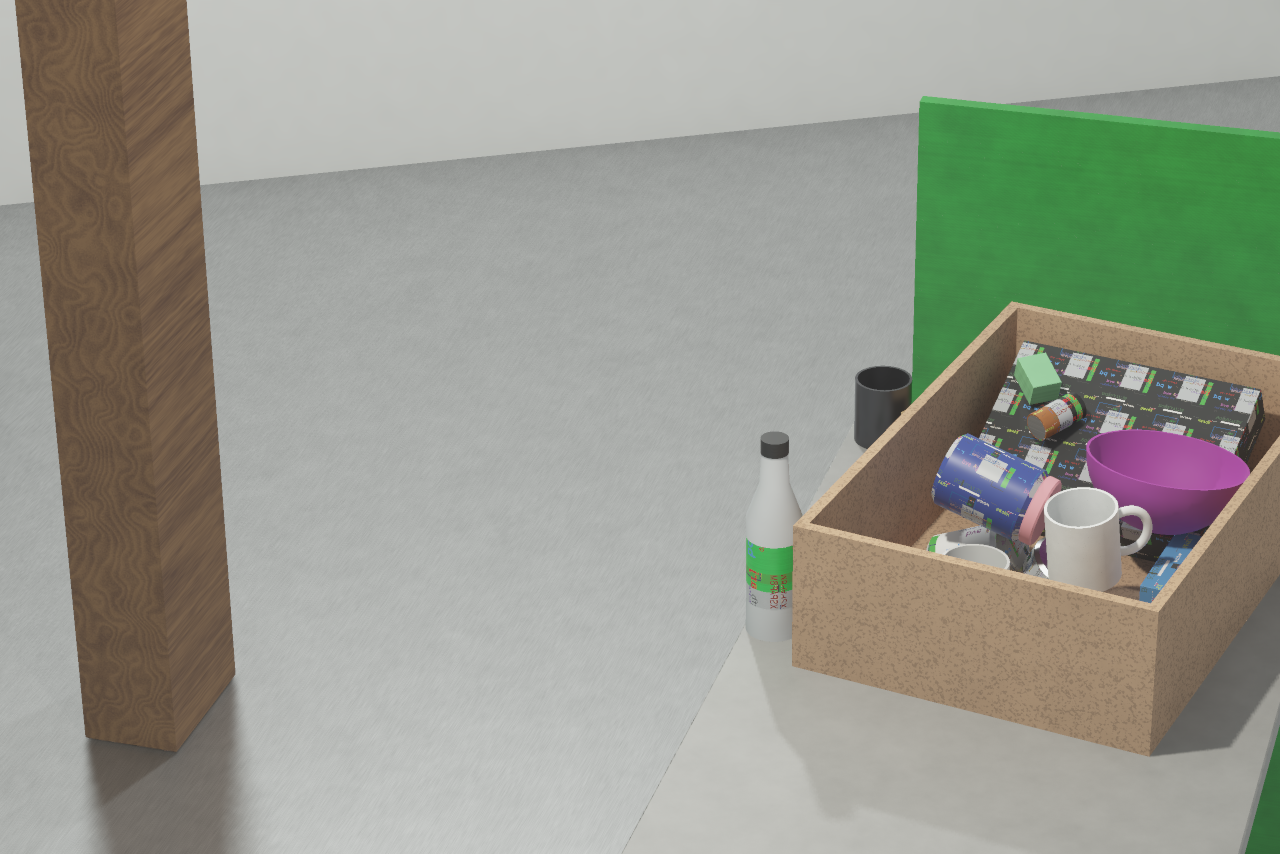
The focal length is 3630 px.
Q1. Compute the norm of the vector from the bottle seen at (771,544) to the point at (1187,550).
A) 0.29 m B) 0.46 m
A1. B) 0.46 m

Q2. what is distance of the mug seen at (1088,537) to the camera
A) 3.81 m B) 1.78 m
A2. A) 3.81 m

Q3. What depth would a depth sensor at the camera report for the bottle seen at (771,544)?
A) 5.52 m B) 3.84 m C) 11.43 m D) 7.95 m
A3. B) 3.84 m

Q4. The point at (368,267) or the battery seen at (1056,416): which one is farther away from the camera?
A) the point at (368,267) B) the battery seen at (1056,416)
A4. A) the point at (368,267)

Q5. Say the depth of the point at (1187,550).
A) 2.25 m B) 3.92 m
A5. B) 3.92 m

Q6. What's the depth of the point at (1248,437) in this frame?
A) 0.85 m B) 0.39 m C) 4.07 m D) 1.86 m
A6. C) 4.07 m

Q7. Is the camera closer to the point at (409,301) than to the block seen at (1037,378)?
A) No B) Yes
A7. A) No

